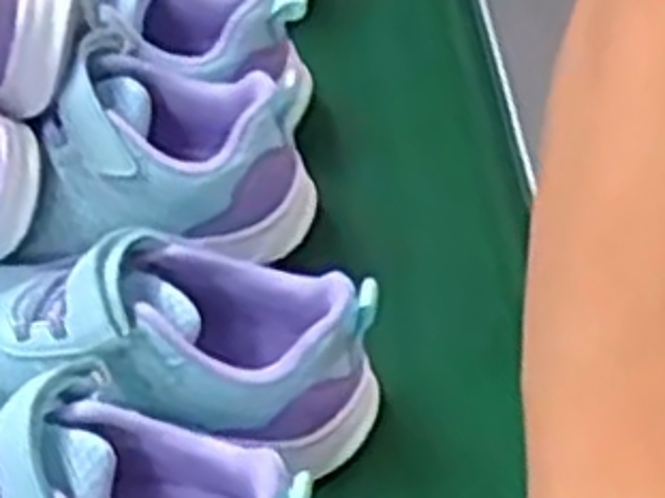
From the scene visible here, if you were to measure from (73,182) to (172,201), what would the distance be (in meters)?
0.041

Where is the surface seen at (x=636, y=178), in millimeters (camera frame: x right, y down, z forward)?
(62, -14, 275)

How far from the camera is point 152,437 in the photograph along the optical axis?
43.4 cm

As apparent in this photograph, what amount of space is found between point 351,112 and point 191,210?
0.127 m

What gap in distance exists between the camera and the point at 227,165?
1.718ft

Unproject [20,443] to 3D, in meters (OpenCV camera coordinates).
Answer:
(-0.098, 0.061, 0.413)

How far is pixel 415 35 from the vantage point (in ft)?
2.256

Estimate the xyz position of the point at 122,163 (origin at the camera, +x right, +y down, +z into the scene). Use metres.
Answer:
(-0.082, -0.033, 0.524)

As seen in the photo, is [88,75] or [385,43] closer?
[88,75]

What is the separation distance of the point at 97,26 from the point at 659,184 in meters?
0.336

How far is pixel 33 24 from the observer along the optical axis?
1.708 feet

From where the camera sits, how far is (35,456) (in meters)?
0.408

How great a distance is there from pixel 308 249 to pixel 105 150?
9.3 centimetres

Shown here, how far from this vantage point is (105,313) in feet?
1.453

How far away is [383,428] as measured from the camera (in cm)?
48.9

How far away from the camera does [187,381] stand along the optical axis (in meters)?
0.455

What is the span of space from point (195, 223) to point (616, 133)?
27.8 cm

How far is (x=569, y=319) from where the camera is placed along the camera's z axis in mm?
277

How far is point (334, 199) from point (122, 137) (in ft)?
0.324
